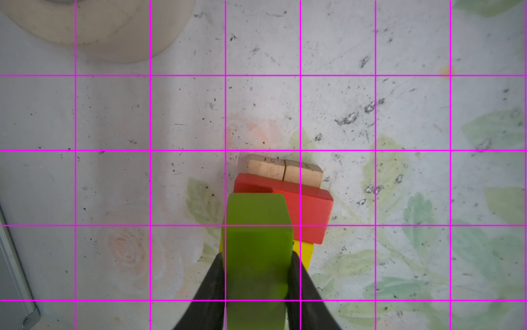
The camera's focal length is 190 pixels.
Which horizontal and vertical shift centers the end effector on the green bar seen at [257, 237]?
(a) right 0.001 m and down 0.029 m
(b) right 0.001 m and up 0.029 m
(b) right 0.001 m and up 0.029 m
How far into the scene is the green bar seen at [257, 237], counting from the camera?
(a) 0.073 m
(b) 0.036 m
(a) 0.073 m
